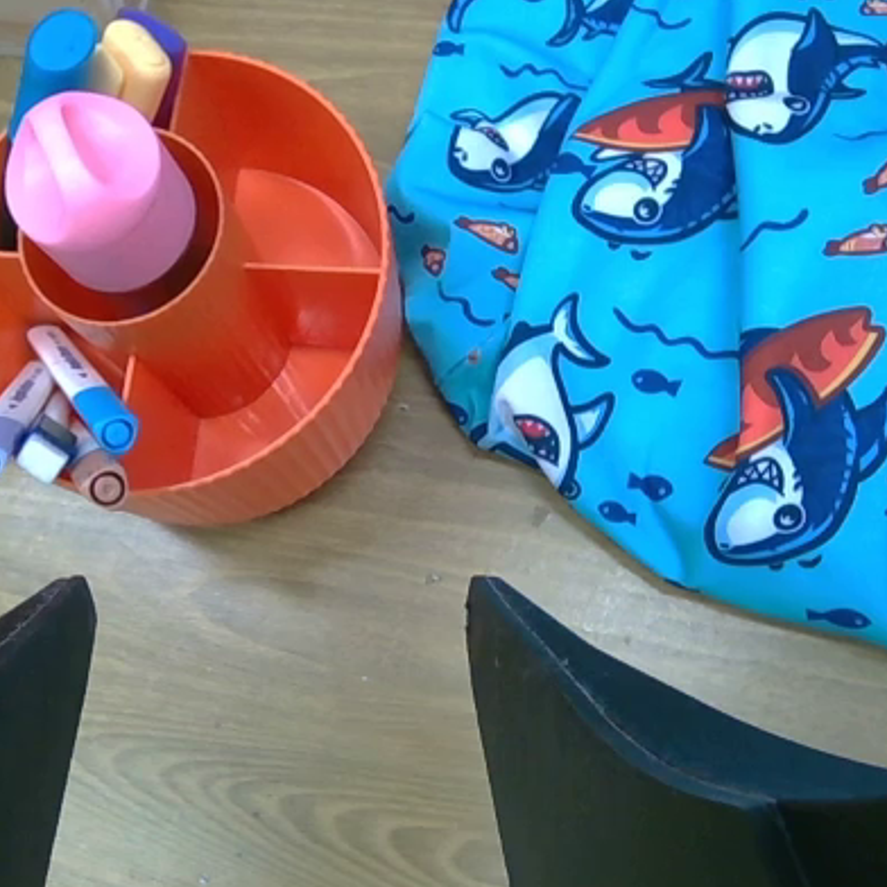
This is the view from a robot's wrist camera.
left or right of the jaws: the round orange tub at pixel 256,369 Hmm, left.
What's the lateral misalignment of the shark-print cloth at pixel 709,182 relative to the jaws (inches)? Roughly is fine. 6 inches to the right, approximately.
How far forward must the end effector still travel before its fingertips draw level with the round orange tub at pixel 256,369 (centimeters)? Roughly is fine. Close to 15 centimeters.
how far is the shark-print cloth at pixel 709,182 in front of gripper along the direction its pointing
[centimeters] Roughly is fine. About 20 centimeters.
